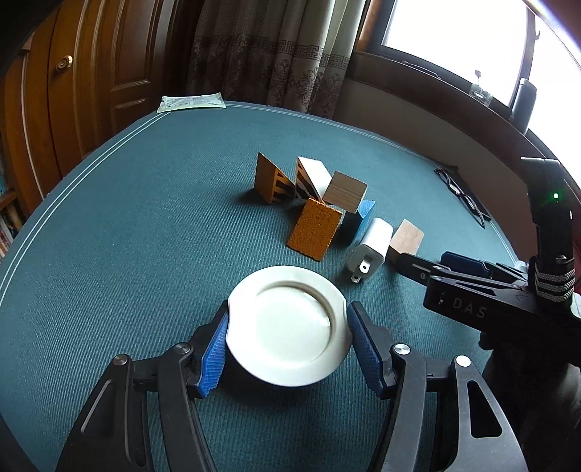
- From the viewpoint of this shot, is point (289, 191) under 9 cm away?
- Nope
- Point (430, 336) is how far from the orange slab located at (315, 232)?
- Straight line: 12.7 cm.
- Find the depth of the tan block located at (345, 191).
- Estimated at 17.2 cm.
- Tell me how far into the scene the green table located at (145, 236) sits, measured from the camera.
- That's 14.8 cm.
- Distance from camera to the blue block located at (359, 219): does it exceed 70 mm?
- Yep
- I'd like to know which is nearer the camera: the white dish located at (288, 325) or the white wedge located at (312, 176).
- the white dish
